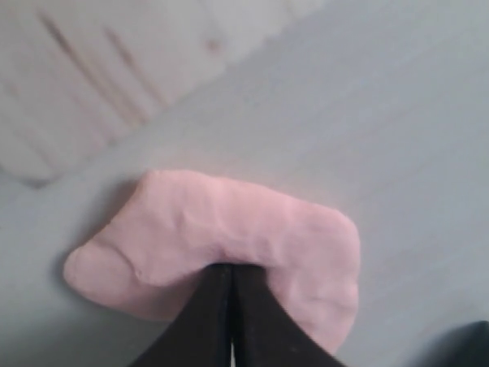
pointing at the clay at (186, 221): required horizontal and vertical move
0.5 inches left and 1.2 inches up, then it's aligned.

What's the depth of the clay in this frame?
It's about 3.8 inches away.

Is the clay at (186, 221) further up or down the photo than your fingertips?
In the photo, the clay at (186, 221) appears further up.

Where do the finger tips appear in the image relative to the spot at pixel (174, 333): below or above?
In the image, the finger tips are above the spot at pixel (174, 333).

